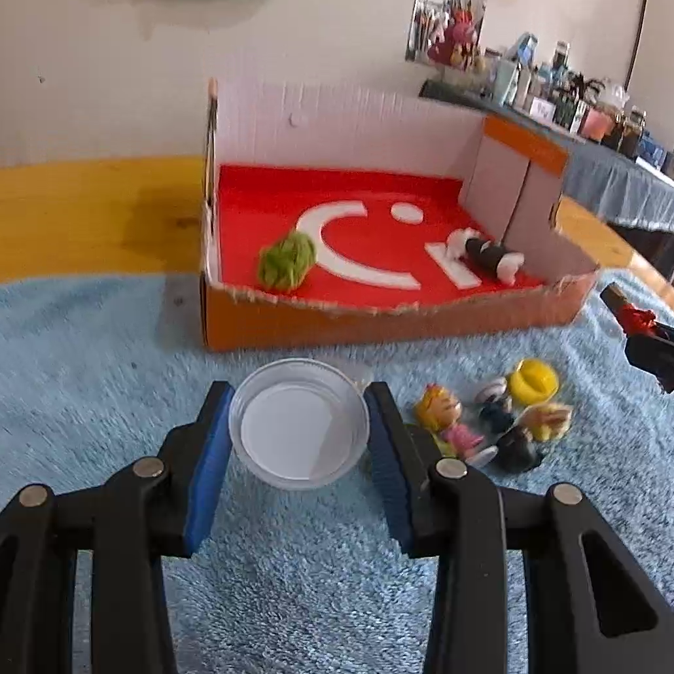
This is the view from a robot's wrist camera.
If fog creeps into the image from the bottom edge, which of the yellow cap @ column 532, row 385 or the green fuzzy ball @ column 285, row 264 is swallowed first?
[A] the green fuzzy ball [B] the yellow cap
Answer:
B
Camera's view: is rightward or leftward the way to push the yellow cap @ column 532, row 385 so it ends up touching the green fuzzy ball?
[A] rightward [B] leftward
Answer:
B
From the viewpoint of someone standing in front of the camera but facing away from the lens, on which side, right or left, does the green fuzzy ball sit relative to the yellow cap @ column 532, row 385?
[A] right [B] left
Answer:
B
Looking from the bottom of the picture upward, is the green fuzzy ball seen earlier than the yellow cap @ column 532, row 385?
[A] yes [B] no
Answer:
B
